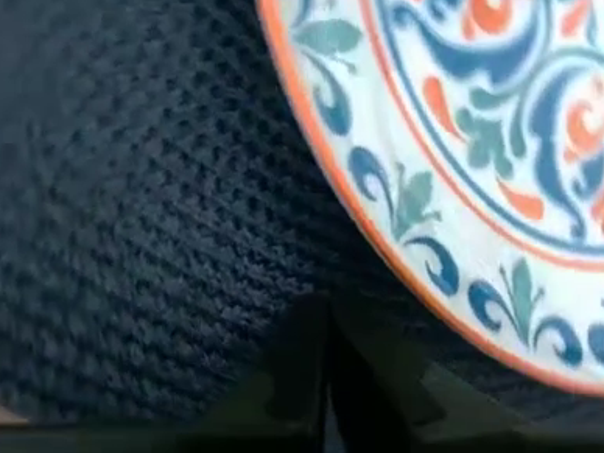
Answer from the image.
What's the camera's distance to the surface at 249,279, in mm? 109
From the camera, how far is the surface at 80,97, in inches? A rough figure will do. 4
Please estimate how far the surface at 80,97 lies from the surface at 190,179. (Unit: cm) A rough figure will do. 3
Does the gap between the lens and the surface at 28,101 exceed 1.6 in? Yes
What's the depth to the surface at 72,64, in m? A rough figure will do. 0.10
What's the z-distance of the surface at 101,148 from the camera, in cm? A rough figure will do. 10
